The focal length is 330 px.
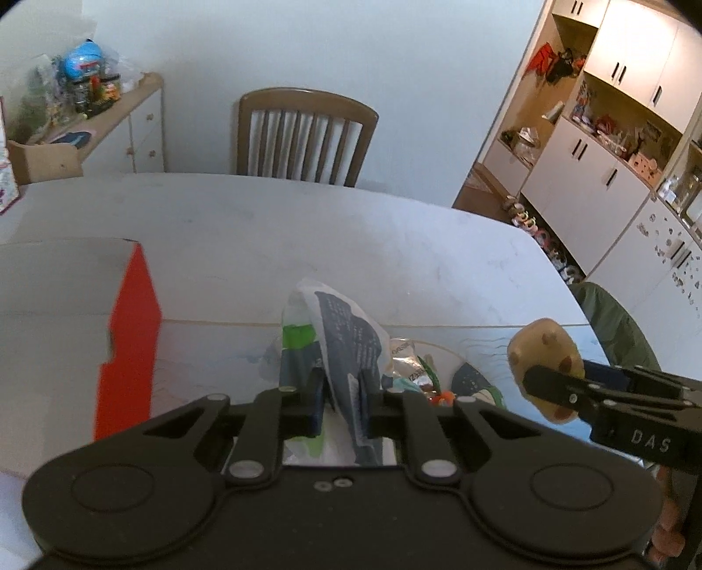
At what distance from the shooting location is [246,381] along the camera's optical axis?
0.298 meters

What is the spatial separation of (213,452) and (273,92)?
1005mm

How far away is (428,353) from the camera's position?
0.372 m

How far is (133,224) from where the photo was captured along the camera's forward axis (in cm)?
38.7

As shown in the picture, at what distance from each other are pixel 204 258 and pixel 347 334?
0.304 m

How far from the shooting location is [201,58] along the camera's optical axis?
757 millimetres

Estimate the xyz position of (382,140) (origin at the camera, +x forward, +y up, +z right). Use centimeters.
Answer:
(112.5, 59.8, 14.0)

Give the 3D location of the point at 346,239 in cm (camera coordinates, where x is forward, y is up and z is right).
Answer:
(46.5, 8.6, 0.2)

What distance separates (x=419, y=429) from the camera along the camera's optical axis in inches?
2.96

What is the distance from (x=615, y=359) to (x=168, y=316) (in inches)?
30.93

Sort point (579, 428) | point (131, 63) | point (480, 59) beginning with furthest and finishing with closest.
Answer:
point (480, 59), point (131, 63), point (579, 428)

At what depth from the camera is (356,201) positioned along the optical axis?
53.3cm

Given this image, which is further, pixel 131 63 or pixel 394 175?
pixel 394 175

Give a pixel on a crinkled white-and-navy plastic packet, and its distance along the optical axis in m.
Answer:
(341,339), 0.139 m

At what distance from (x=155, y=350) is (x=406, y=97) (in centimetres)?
112.4

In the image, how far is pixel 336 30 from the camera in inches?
30.31

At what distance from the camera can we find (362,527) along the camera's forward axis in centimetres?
4.6

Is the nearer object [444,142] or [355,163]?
[355,163]
